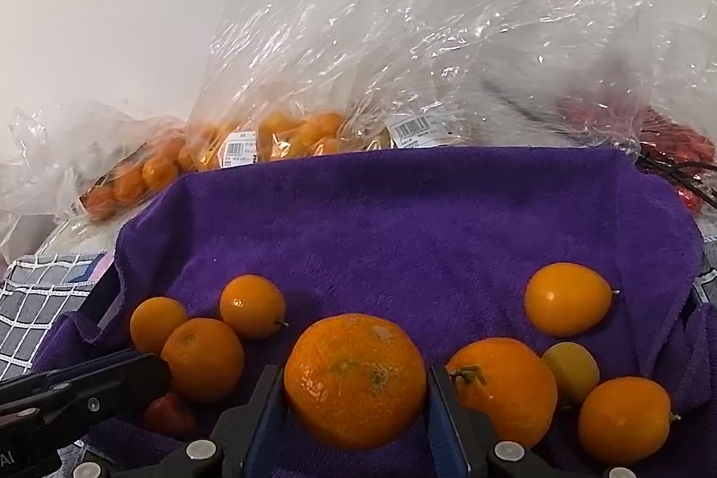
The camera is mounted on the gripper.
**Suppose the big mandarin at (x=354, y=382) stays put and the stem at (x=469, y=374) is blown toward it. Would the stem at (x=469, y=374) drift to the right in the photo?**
no

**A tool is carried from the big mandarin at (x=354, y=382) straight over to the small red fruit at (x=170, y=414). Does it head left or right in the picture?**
left

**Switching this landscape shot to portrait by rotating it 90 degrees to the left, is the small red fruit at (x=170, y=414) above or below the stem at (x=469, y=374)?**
below

